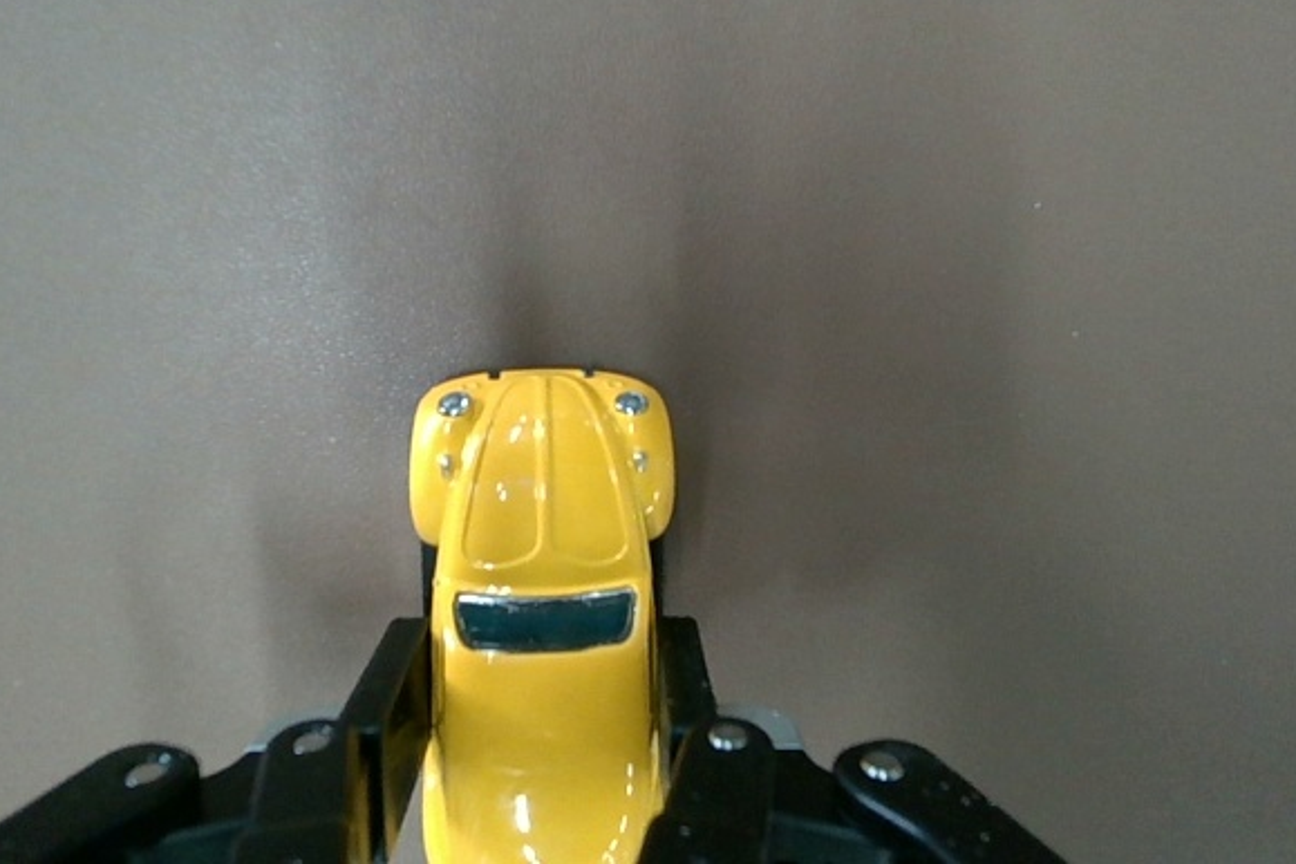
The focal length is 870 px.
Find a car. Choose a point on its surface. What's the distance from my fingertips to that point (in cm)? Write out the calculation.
Where the fingertips would meet: at (541, 664), depth ≈ 16.4 cm
Car: at (540, 618), depth ≈ 13.5 cm
Forward = object depth - fingertip depth = 13.5 - 16.4 = -2.9 cm
Right of the fingertips ≈ 0.2 cm
Down from the fingertips ≈ -1.8 cm
Total distance = √(forward² + right² + down²) = √((-2.9)² + 0.2² + (-1.8)²) = 3.4 cm
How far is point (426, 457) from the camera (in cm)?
14.5
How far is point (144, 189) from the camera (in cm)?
15.6
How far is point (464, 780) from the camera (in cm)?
13.2
